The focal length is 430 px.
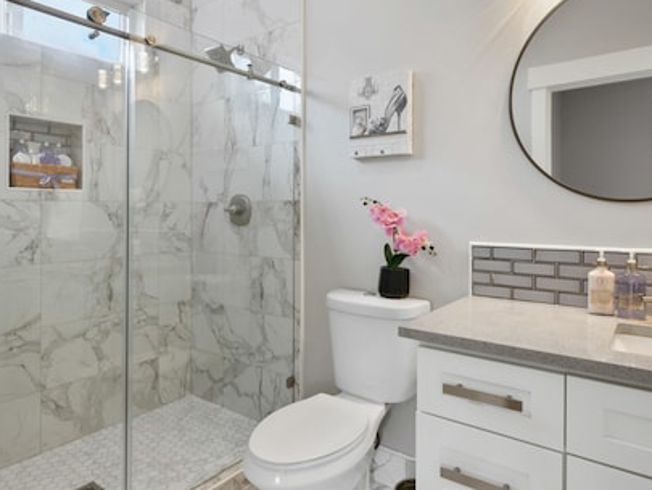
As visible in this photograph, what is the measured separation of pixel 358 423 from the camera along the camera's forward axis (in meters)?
1.49

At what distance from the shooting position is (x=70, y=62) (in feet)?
6.72

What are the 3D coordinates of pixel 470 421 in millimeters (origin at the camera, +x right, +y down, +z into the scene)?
(353, 424, 1070)

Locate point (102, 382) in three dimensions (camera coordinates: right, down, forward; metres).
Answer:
(-1.11, 0.68, 2.24)

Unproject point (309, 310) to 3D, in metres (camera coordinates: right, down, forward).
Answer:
(-0.08, 0.32, 2.17)

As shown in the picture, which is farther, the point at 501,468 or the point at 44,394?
the point at 44,394

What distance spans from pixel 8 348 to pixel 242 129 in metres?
1.47

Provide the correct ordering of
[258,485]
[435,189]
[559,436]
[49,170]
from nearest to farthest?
[559,436]
[258,485]
[435,189]
[49,170]

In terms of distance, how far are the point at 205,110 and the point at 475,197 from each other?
4.84 feet

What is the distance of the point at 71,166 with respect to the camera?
7.08ft

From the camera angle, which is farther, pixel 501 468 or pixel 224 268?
pixel 224 268

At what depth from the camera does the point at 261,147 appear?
2.23 metres

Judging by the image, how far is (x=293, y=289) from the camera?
2.21m

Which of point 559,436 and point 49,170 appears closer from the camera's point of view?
point 559,436

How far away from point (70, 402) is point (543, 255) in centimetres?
223

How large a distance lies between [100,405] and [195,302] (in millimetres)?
652

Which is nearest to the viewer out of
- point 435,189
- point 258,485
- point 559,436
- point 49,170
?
point 559,436

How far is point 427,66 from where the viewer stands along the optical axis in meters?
1.69

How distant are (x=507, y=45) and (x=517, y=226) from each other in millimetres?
652

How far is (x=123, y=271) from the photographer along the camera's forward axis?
2.08 meters

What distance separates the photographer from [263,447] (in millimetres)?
1349

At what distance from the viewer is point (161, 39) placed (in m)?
1.90

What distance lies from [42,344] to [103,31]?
1.45m
